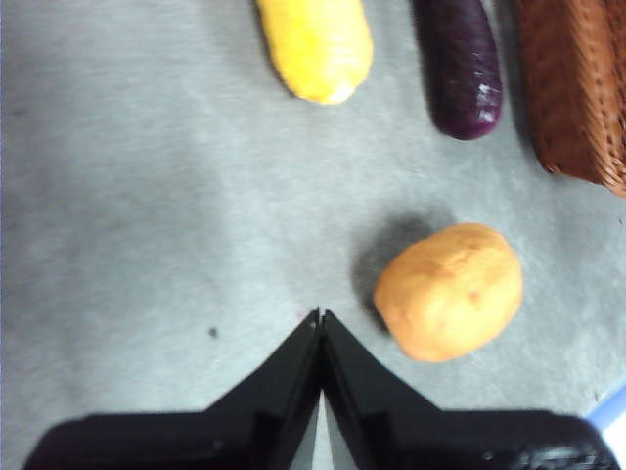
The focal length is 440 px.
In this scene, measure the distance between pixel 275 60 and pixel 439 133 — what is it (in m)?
0.124

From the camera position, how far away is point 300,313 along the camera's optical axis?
0.706ft

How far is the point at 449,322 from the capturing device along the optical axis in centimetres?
20.1

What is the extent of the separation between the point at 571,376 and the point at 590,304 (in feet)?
0.212

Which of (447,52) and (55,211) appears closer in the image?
(55,211)

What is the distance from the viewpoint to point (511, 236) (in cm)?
31.5

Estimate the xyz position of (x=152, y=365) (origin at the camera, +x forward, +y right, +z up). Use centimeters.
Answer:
(17.6, -6.6, -5.1)

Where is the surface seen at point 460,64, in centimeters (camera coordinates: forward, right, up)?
(26.4, 8.3, 10.2)

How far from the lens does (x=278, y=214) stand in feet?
0.703

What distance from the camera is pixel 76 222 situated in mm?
167

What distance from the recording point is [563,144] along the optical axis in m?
0.317

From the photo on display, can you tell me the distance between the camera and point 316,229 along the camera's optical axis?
0.741 feet

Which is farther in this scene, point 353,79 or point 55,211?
point 353,79

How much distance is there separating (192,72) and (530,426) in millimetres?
192

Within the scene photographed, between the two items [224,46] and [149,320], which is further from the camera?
[224,46]

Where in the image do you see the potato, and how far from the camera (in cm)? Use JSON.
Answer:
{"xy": [449, 290], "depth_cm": 20.2}

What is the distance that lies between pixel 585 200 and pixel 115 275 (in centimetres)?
36.9

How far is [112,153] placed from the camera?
17.7 centimetres
